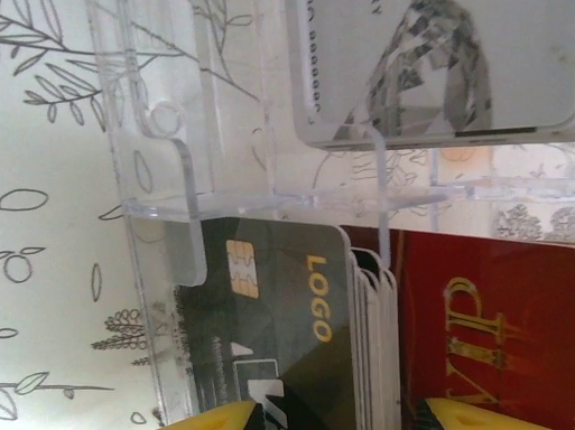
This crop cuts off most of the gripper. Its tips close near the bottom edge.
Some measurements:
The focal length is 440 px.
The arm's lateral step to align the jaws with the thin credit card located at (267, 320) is 1.4 centimeters to the left.
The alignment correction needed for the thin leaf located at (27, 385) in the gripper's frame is 6.7 centimeters to the left and 0.7 centimeters up.
